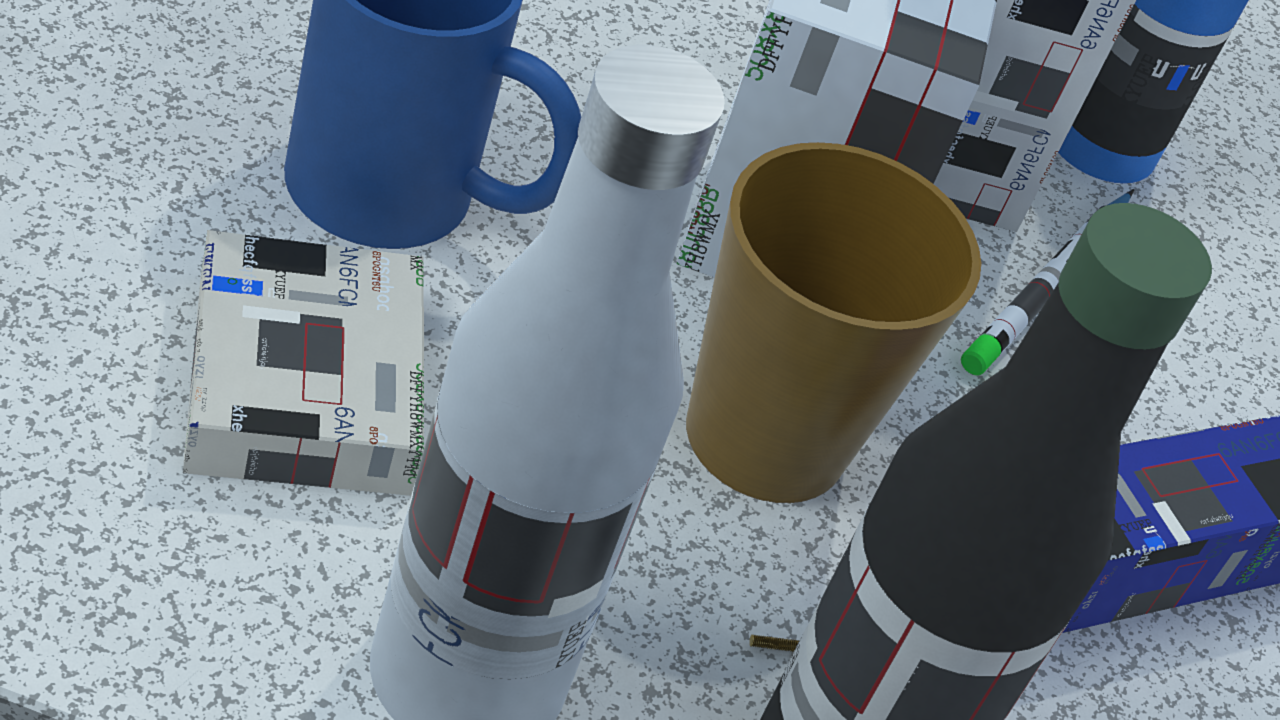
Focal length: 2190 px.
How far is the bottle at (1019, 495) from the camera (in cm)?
54.8
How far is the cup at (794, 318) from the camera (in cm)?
72.8
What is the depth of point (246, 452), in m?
0.67
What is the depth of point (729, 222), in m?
0.67
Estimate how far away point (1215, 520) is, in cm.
71.3
